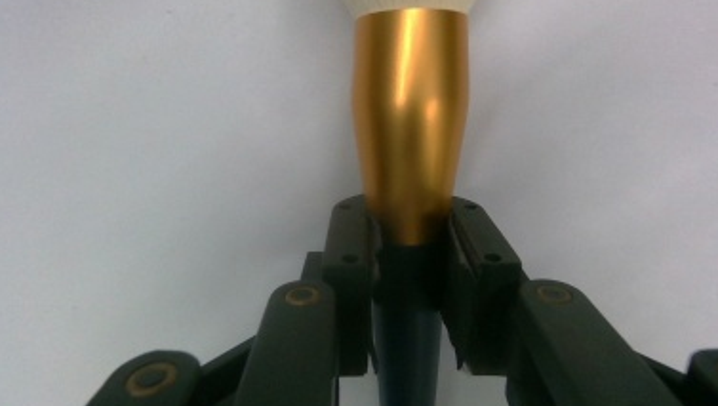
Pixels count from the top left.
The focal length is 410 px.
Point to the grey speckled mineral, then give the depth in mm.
I don't see any grey speckled mineral in this image.
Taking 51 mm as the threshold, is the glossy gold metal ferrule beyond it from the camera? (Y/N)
Y.
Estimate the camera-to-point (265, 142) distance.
114 mm.
